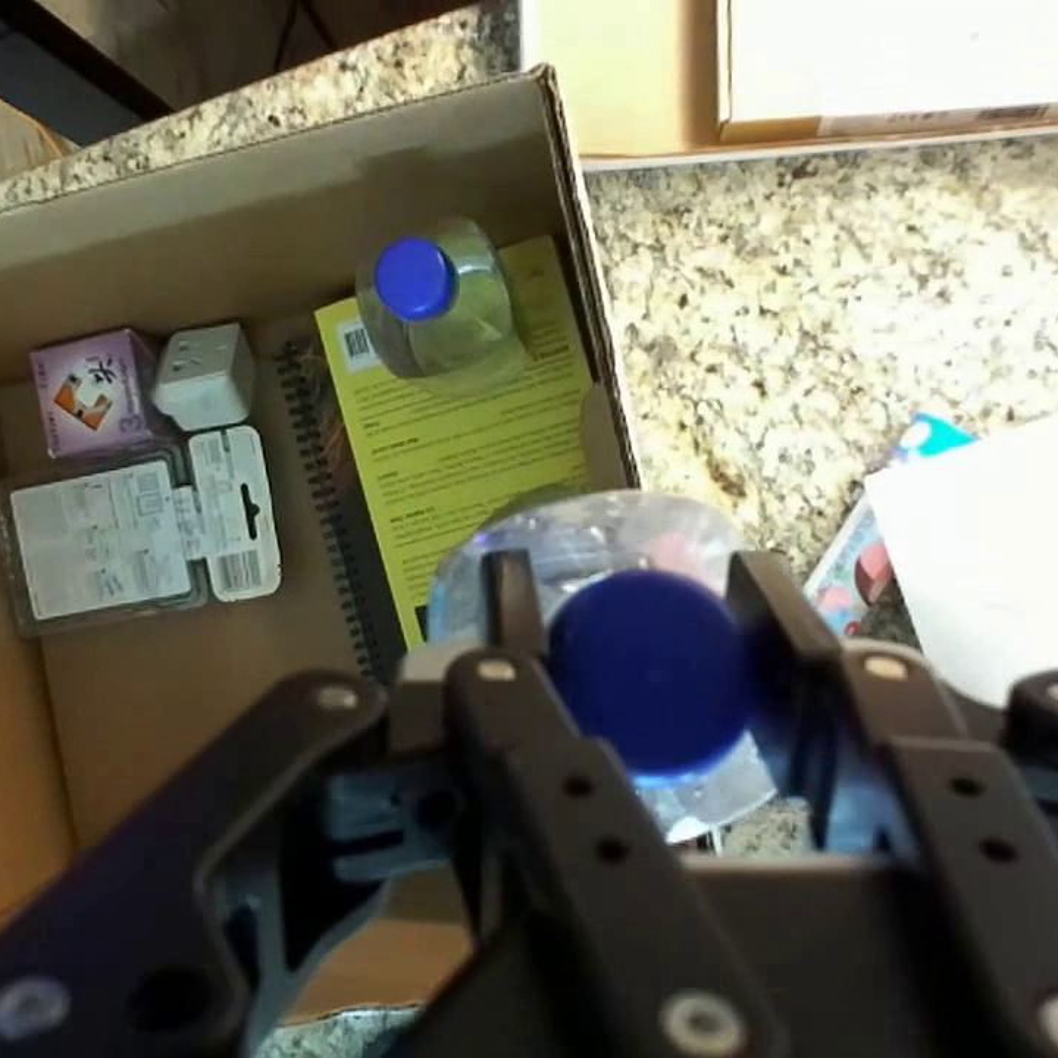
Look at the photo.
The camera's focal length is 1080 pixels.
Question: Please determine how far apart the spiral-bound notebook at (454, 463) and the white block at (207, 381) are.
a) 143 mm
b) 299 mm
Answer: a

Question: What depth would a depth sensor at the camera report for the purple carton?
a) 595 mm
b) 332 mm
Answer: a

Question: Quick one: depth of the upright bottle?
a) 211 mm
b) 930 mm
c) 443 mm
Answer: c

Question: Is the upright bottle small enough across to fit a 50 mm opening?
a) No
b) Yes
Answer: a

